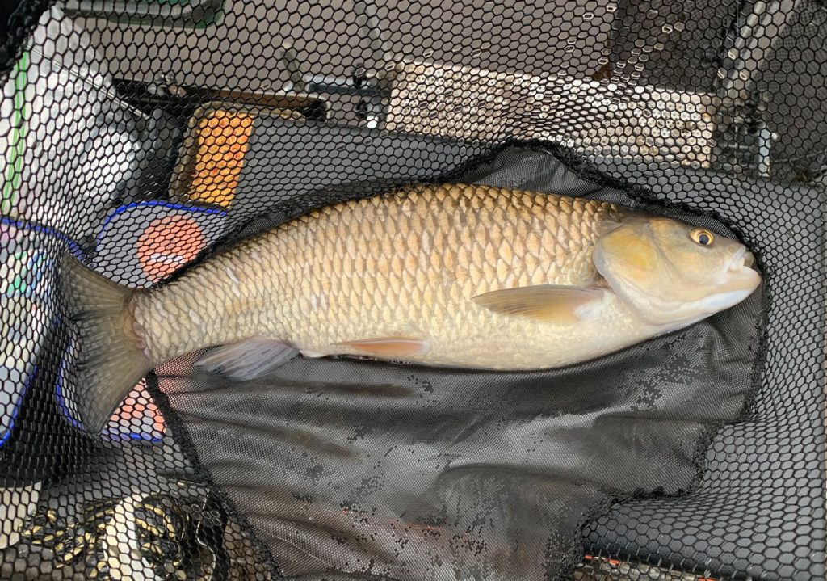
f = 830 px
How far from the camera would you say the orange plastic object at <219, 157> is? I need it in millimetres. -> 673mm
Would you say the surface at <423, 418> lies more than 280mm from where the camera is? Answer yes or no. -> yes
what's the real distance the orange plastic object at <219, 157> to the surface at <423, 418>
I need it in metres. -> 0.267m
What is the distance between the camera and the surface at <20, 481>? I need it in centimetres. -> 56.6cm
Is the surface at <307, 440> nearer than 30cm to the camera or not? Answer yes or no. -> no
